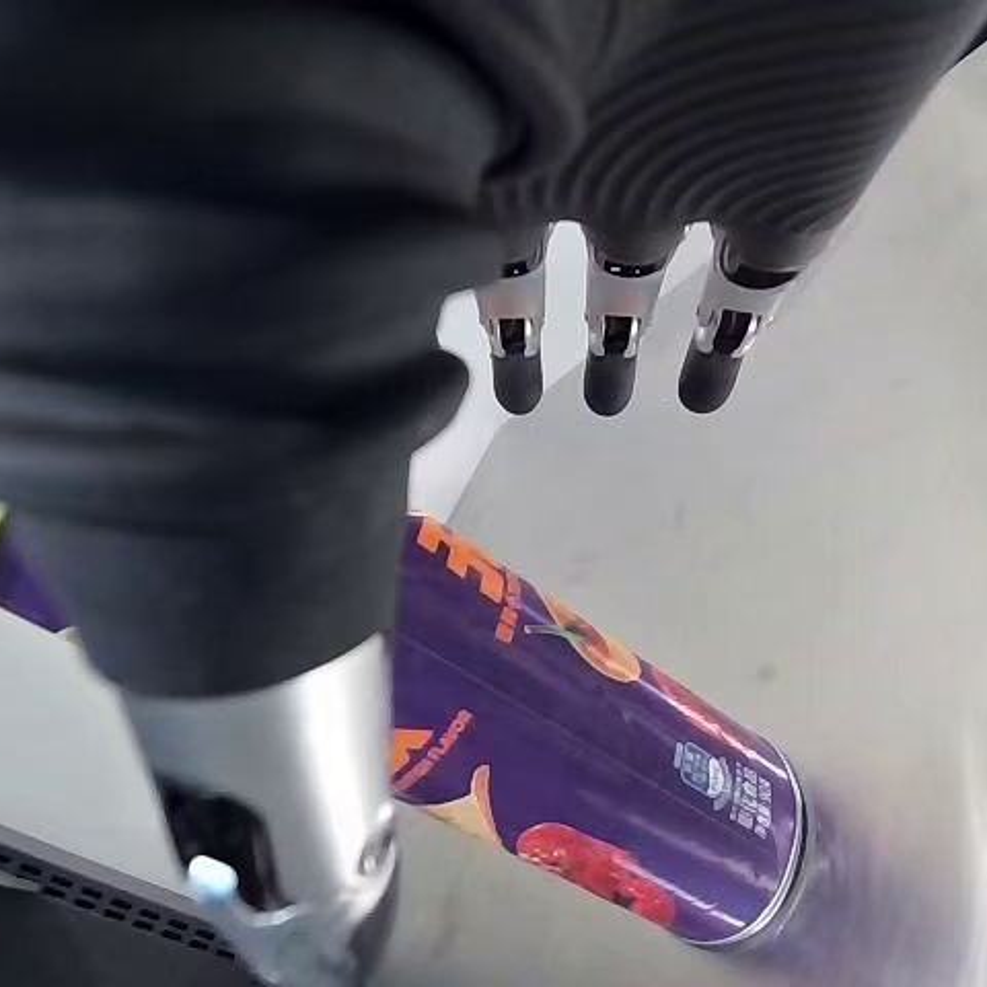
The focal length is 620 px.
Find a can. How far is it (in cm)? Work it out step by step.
Position in the image: (547, 741)
Edge pixels: (508, 852), (636, 654)
Apparent span = sqrt((636 - 508)^2 + (852 - 654)^2) = 236 px
Real span ≈ 6.2 cm
Distance = focal length * real span / apparent span = 620 * 6.2 / 236 = 16.3 cm
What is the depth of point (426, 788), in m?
0.147
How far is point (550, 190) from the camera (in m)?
0.077
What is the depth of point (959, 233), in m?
0.343
